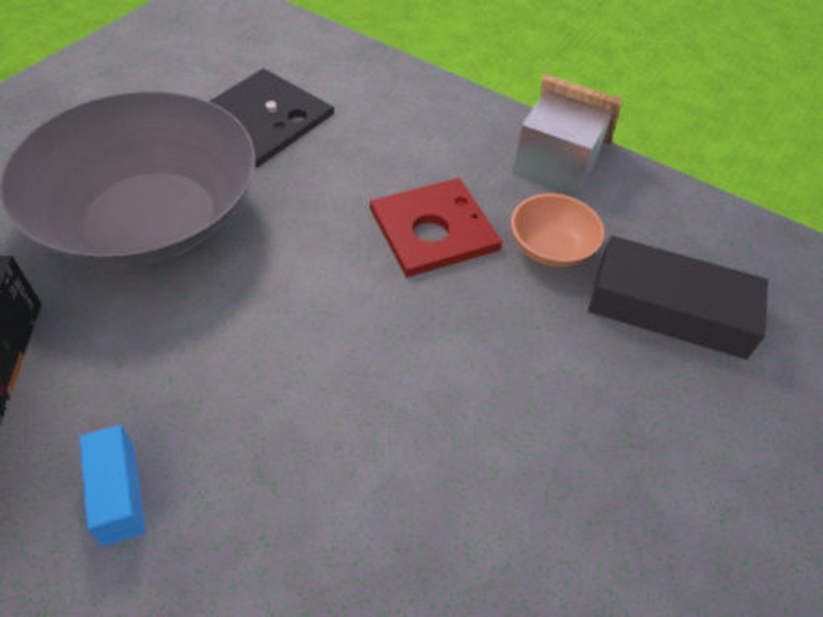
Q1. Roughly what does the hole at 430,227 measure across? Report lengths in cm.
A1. 3.5 centimetres.

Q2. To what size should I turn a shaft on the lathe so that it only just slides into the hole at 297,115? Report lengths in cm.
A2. 2.1 centimetres.

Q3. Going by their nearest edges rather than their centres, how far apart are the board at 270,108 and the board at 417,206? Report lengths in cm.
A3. 12.3 centimetres.

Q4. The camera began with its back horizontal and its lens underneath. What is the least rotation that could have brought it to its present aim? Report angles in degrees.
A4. 37°.

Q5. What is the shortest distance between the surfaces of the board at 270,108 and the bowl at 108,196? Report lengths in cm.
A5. 4.1 centimetres.

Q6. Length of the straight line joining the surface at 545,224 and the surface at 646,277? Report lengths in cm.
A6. 11.7 centimetres.

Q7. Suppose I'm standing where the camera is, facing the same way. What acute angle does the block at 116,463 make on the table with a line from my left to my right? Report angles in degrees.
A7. 70°.

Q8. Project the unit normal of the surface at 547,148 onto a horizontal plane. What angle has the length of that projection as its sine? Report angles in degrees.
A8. 90°.

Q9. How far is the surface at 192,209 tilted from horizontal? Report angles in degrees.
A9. 0°.

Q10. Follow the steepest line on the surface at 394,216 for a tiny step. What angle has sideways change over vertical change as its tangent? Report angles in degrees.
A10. 90°.

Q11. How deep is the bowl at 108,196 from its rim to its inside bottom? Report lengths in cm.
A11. 6.0 centimetres.

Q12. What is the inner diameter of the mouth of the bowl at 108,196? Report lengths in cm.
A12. 20.5 centimetres.

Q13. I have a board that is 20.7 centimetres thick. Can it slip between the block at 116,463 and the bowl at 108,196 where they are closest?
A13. No.

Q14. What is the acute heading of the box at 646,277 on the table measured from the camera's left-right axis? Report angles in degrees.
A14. 20°.

